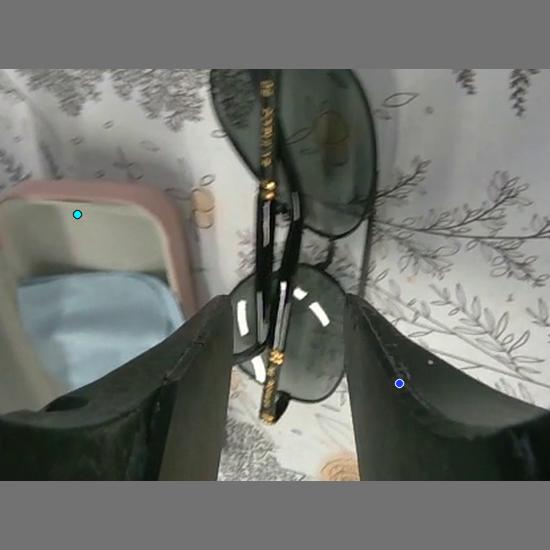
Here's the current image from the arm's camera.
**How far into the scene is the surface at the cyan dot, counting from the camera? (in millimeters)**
~203mm.

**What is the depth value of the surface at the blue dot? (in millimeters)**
~84mm.

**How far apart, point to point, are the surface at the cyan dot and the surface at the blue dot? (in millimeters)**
~159mm.

